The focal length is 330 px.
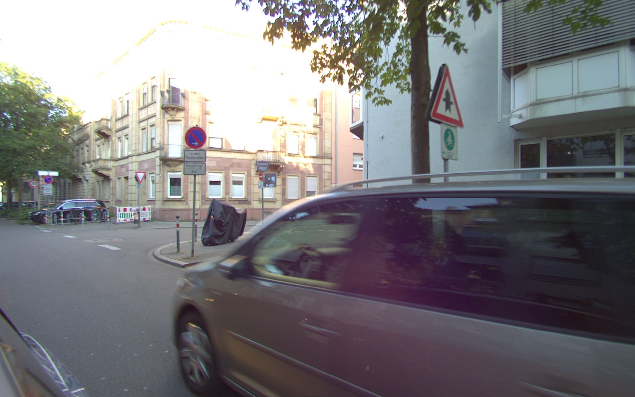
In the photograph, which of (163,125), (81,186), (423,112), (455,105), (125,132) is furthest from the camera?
(81,186)

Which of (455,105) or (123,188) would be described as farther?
(123,188)

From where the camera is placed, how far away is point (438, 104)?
158 inches

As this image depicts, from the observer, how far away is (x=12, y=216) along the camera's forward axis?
3082cm

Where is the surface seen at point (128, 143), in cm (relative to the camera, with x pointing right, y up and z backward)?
(-1556, 447, -2788)

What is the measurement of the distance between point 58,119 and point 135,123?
1202 centimetres

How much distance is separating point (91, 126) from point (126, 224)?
19452 millimetres

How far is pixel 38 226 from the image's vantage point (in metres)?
21.7

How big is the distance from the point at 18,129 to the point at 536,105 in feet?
131

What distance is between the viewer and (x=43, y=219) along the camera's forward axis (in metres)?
21.1

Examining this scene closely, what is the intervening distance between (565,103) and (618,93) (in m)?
0.86

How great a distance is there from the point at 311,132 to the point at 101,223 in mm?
16804

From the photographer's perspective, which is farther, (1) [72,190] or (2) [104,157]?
(1) [72,190]

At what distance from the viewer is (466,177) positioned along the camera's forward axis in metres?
1.53

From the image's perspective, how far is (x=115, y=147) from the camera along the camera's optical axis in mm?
30125

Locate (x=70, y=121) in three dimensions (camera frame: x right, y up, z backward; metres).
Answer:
(-24.68, 7.52, -33.69)

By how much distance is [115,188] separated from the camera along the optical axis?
98.0 feet

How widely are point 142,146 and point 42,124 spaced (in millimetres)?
13578

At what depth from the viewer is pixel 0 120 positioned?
29.6m

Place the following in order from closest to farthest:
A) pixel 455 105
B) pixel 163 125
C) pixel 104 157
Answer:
pixel 455 105, pixel 163 125, pixel 104 157

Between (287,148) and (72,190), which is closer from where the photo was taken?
(287,148)

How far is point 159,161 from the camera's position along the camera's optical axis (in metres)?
23.5

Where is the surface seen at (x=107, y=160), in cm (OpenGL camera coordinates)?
(-1860, 324, -2999)
